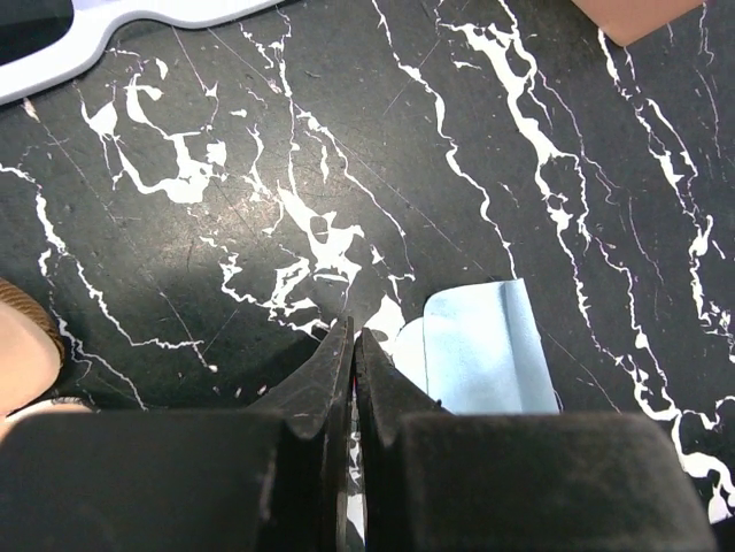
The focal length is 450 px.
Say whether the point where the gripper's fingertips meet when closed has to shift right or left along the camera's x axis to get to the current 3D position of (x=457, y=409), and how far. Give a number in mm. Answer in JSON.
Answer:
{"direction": "right", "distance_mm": 39}

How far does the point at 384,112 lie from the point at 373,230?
0.043m

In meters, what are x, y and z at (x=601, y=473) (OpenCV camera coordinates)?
(0.017, 0.013, 0.031)

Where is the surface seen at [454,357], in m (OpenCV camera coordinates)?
(0.036, 0.030, 0.171)

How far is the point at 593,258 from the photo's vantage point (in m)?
0.192

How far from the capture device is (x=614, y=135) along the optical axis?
7.67 inches

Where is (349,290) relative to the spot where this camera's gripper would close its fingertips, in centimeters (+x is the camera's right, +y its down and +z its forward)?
(-0.2, -1.5, 1.1)

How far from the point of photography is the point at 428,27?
0.168m

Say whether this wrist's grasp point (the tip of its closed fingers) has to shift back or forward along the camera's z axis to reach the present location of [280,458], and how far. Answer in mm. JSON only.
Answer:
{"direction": "back", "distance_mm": 111}

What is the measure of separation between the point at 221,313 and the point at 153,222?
0.116ft

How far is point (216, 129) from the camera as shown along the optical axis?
14.6cm

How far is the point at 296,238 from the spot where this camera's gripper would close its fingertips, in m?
0.038

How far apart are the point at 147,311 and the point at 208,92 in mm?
73

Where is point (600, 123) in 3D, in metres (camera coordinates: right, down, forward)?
(0.104, -0.067, 0.192)

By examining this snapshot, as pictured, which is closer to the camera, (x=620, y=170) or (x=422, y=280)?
(x=422, y=280)

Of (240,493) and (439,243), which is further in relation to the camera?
(439,243)

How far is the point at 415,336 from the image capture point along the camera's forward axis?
0.167 metres

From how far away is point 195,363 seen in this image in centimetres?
14.5

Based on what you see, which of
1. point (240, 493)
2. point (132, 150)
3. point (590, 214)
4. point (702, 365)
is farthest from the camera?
point (702, 365)

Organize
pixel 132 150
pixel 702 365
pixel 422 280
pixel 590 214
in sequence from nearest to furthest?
pixel 132 150 → pixel 422 280 → pixel 590 214 → pixel 702 365

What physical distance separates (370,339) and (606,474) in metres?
0.098

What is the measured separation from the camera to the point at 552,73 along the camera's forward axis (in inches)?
7.28

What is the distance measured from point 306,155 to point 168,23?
59mm

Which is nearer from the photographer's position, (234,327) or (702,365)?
(234,327)

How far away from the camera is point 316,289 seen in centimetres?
15.7

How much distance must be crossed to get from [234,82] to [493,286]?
118mm

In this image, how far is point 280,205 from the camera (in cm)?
15.3
